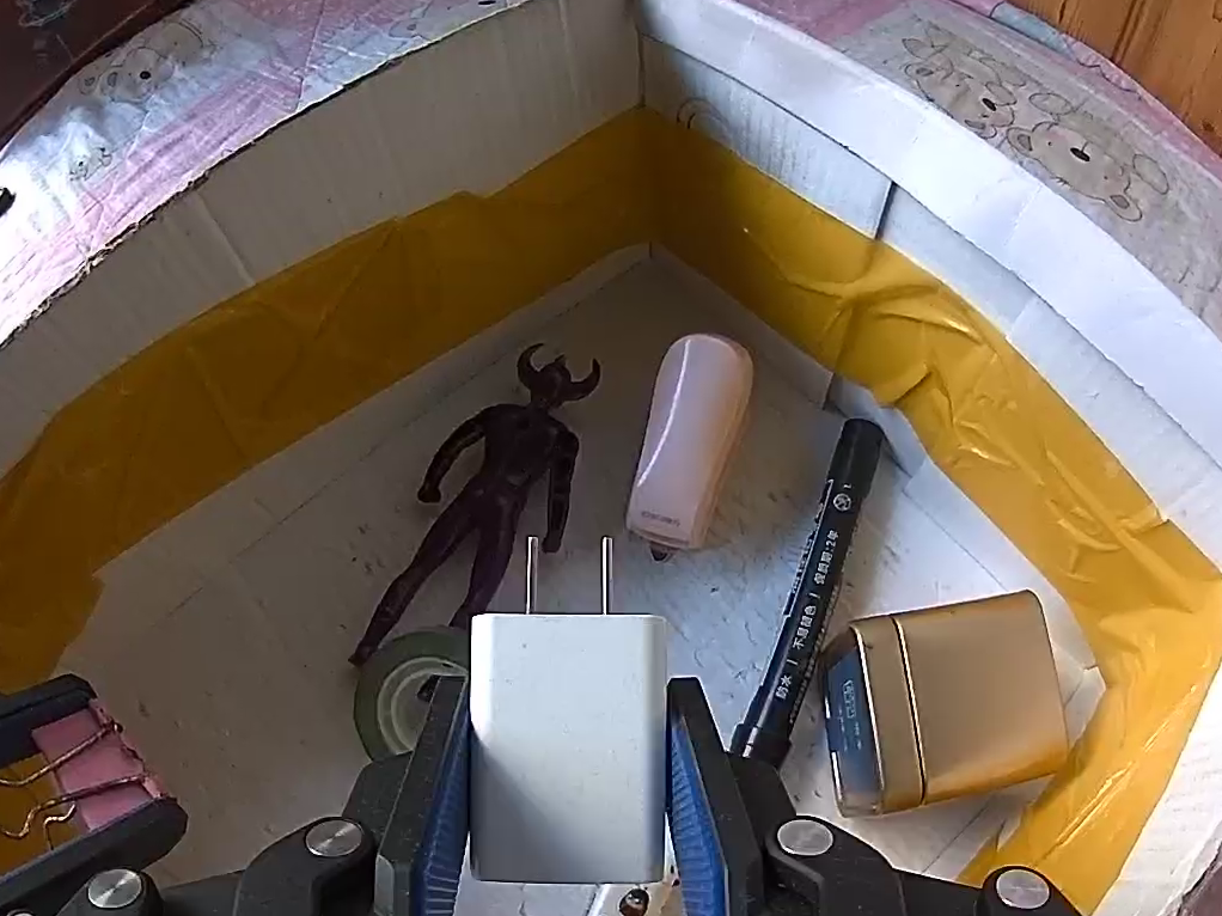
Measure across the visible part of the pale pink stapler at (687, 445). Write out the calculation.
Actual span: about 2.6 cm
Opposite edges: (645, 435), (731, 457)
Span in pixels = sqrt((731 - 645)^2 + (457 - 435)^2) = 89 px
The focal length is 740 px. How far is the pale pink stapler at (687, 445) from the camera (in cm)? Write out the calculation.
Distance = focal length * actual span / span in pixels = 740 * 2.6 / 89 = 21.6 cm
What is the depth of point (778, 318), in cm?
22.2
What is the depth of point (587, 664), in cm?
10.8
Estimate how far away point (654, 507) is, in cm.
21.1
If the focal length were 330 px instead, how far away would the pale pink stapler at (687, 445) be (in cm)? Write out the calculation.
Distance = focal length * actual span / span in pixels = 330 * 2.6 / 89 = 9.6 cm
